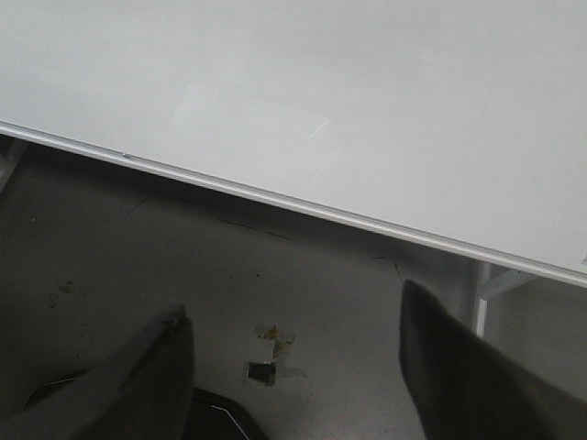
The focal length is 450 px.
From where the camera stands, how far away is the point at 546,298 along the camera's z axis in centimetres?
112.1

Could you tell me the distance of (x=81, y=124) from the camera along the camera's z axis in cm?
50.2

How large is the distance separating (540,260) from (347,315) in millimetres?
684

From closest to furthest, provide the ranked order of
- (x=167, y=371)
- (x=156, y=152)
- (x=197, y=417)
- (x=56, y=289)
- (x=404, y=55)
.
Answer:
(x=167, y=371)
(x=404, y=55)
(x=156, y=152)
(x=197, y=417)
(x=56, y=289)

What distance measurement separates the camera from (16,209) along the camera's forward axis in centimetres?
120.7

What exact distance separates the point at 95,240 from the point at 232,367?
0.48 m

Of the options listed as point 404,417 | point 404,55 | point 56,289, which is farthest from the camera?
point 56,289

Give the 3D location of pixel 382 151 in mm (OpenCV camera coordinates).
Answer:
(89, -56, 437)

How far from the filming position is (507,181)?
0.42 meters

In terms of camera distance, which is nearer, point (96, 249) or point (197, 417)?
point (197, 417)

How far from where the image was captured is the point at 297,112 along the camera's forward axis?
1.425 feet

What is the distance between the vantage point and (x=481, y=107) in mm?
393

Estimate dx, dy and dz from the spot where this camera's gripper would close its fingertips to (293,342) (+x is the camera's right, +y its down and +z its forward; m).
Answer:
(0.005, 0.284, 0.961)

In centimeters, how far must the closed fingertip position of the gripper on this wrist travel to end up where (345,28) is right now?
32.4

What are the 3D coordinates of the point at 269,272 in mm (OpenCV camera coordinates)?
(-55, 160, 1142)

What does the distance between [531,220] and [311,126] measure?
0.23 m

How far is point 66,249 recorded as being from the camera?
1.17 metres

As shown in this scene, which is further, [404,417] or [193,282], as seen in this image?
[193,282]

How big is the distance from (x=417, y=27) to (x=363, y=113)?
3.37 inches

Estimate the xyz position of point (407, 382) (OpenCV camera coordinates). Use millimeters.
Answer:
(29, 43, 113)

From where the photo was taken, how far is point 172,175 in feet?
1.67

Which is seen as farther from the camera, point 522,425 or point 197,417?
point 197,417

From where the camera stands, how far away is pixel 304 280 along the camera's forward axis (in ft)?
3.72

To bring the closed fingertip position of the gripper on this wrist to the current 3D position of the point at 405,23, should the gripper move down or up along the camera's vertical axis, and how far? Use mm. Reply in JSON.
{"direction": "up", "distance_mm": 182}

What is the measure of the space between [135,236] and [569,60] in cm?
105.0

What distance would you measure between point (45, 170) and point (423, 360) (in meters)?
1.35

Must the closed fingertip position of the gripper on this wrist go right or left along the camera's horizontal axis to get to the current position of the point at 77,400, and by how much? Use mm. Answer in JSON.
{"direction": "left", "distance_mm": 36}
